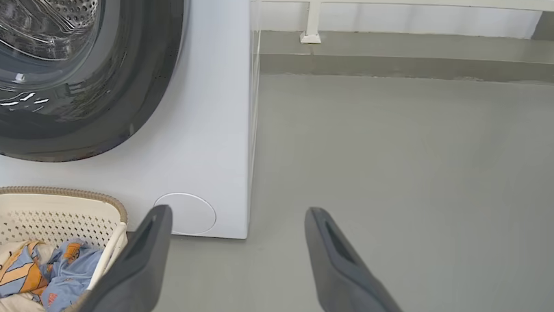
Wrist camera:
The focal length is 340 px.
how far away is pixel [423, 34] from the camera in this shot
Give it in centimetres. 129.3 cm
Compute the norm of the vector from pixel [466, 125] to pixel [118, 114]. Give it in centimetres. 88.2 cm
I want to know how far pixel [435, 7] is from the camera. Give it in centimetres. 123.7 cm
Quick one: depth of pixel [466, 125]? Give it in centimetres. 95.5 cm
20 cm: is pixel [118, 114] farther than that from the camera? Yes
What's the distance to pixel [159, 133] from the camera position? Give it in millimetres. 442 mm
